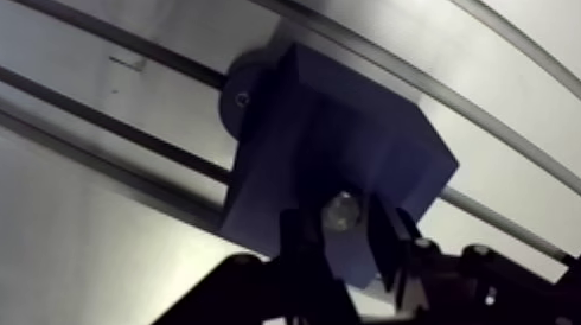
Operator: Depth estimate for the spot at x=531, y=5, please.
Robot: 8.3 in
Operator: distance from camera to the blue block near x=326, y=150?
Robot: 6.8 in
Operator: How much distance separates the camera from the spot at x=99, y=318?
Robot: 11.8 in
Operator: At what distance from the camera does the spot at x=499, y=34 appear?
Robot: 8.7 in
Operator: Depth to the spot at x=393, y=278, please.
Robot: 5.8 in
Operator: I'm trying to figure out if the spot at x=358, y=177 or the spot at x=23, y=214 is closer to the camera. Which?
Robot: the spot at x=358, y=177
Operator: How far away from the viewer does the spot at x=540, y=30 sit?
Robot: 8.5 in
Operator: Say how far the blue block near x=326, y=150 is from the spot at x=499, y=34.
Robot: 5.0 in
